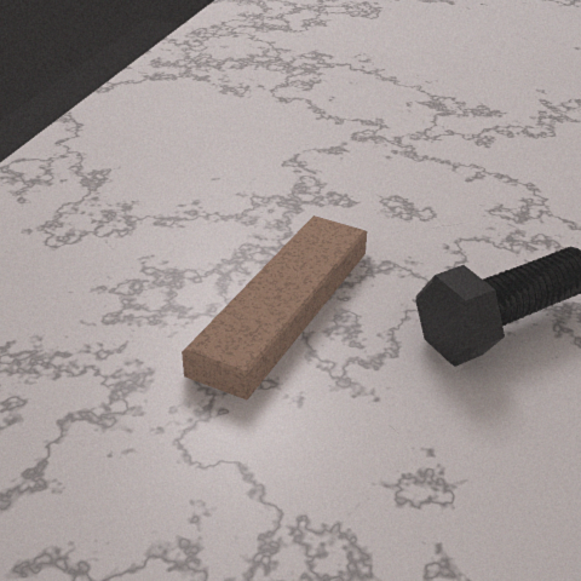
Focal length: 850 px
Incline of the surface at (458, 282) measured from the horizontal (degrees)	0 degrees
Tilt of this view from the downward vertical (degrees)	53 degrees
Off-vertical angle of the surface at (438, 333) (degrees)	0 degrees
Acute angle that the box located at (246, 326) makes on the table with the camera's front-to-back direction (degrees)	27 degrees
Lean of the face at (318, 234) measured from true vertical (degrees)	90 degrees
